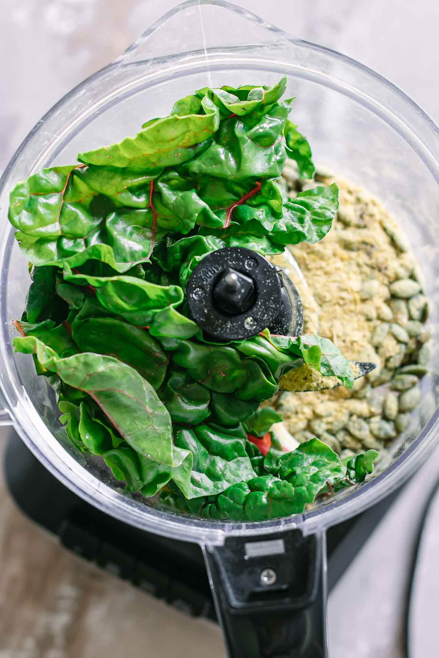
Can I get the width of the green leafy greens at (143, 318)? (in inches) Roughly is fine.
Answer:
approx. 5 inches
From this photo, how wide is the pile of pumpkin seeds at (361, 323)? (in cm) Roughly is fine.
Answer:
approx. 6 centimetres
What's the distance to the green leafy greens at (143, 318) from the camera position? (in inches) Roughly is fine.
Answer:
approx. 15 inches
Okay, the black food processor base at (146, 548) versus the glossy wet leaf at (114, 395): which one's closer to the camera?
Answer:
the glossy wet leaf
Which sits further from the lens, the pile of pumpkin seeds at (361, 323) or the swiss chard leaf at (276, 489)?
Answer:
the pile of pumpkin seeds
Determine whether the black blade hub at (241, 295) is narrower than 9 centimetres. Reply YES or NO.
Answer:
YES
